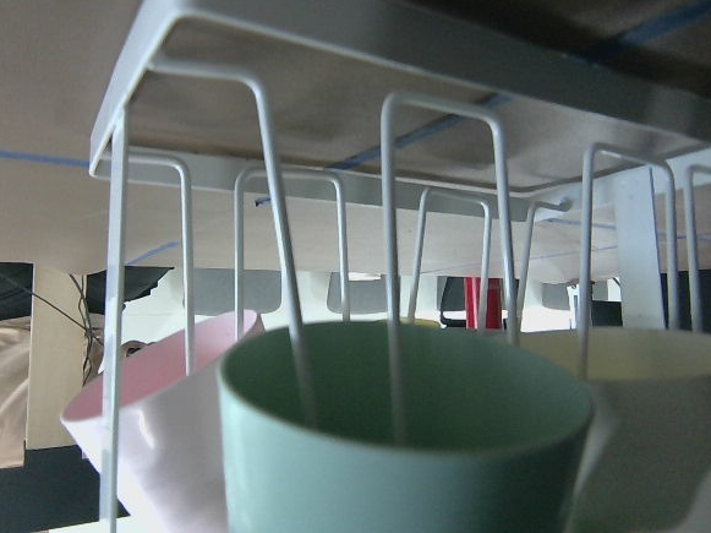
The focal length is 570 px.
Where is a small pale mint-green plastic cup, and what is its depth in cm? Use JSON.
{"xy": [497, 417], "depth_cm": 13.8}
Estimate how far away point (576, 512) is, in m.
0.134
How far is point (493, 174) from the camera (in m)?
0.273
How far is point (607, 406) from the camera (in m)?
0.131
